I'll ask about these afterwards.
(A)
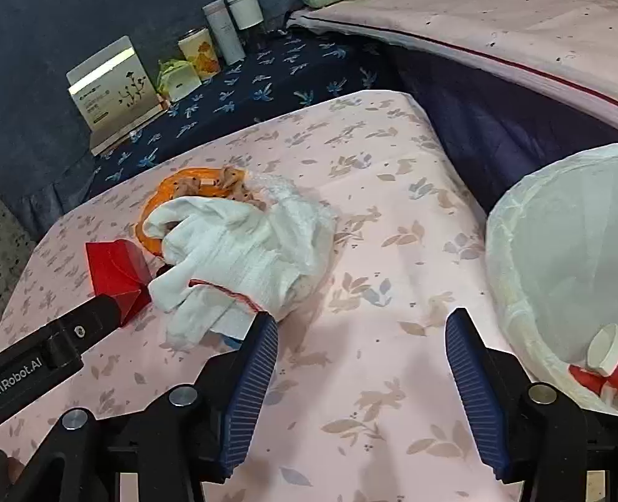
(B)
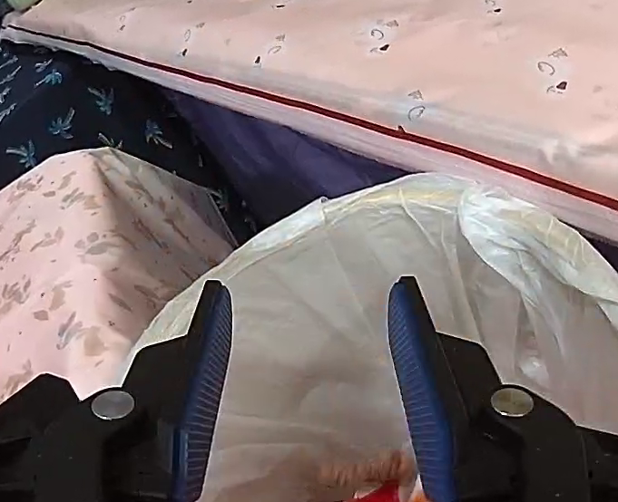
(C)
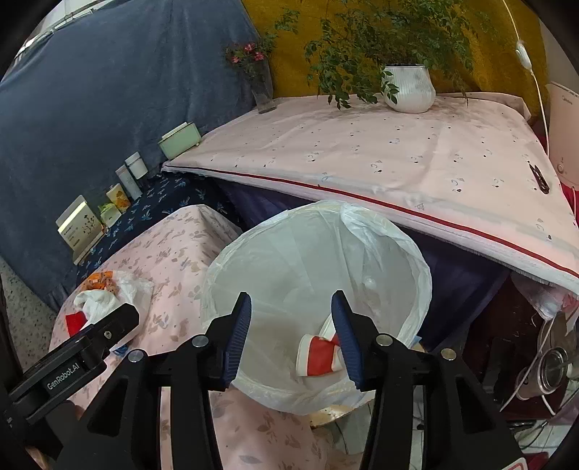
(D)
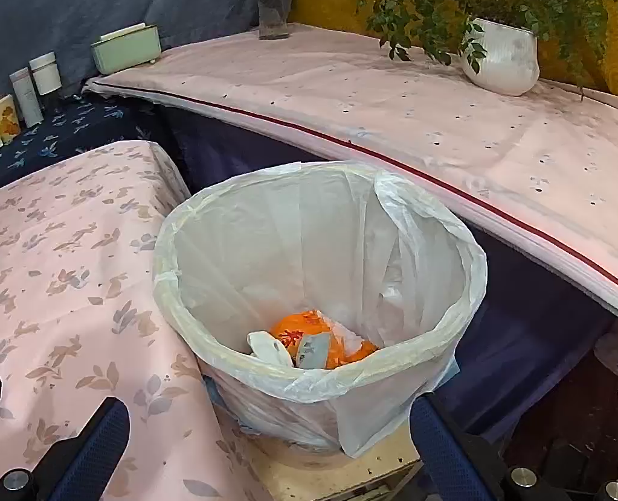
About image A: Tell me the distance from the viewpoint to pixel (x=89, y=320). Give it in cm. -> 15.7 cm
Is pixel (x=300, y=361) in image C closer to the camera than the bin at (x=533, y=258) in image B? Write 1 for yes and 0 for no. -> 0
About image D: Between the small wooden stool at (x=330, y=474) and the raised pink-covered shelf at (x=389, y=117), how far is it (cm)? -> 43.2 cm
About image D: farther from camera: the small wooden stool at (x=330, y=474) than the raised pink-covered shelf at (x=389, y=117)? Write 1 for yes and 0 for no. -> 0
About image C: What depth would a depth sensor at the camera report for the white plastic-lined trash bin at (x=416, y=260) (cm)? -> 19.2 cm
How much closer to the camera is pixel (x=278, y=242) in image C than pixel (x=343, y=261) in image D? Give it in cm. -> 8.7 cm
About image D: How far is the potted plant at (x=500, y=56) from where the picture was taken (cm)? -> 53.9 cm
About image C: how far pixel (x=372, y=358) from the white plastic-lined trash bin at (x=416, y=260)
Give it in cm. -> 15.4 cm
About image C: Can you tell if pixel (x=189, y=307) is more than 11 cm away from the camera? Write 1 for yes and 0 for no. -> 1
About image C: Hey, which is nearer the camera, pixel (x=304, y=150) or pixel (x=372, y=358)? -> Pixel (x=372, y=358)
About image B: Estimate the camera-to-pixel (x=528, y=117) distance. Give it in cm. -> 26.7 cm
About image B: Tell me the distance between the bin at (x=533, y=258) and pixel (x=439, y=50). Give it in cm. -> 14.9 cm
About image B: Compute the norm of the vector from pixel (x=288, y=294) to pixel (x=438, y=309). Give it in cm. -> 9.6 cm
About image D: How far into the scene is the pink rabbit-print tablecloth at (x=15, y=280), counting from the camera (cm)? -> 28.9 cm
